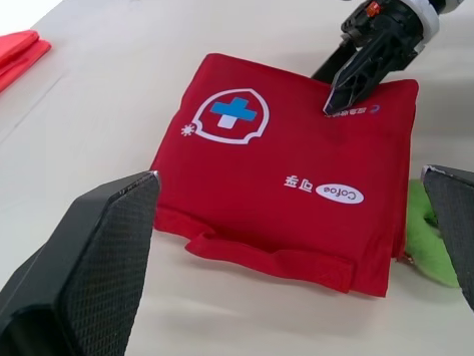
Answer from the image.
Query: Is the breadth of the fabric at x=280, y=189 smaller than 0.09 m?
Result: No
